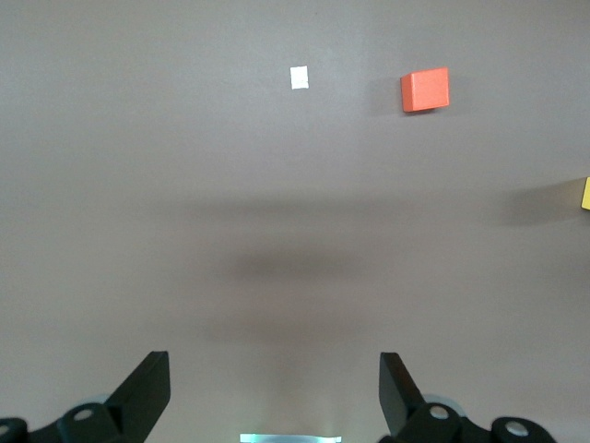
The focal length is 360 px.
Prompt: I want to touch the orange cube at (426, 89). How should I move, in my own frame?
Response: Getting the fingertips onto the orange cube at (426, 89) requires moving 0.181 metres right, 0.216 metres up and 0.331 metres forward.

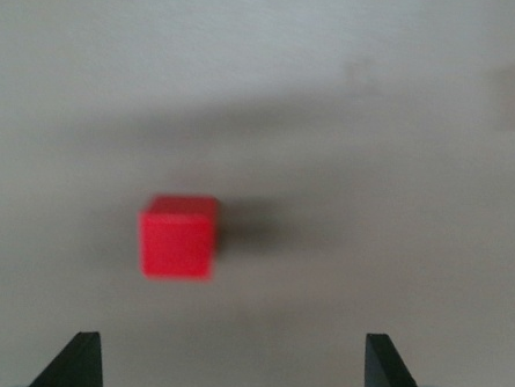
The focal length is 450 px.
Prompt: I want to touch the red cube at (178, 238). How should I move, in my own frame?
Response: Getting the fingertips onto the red cube at (178, 238) requires moving 0.048 metres left, 0.006 metres up and 0.146 metres forward.

